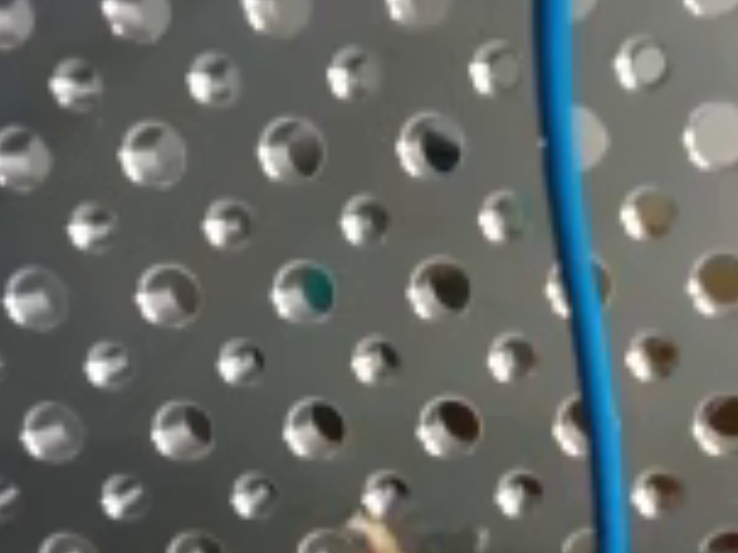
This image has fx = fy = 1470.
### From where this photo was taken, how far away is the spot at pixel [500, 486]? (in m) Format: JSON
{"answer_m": 0.211}

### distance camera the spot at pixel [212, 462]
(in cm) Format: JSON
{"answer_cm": 22.3}

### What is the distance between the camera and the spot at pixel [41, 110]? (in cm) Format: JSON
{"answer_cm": 22.4}

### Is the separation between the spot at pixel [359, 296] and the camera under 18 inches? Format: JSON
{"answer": true}

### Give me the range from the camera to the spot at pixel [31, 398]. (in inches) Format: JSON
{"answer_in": 9.0}

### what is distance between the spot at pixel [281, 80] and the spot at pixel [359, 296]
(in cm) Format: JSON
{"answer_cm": 3.1}

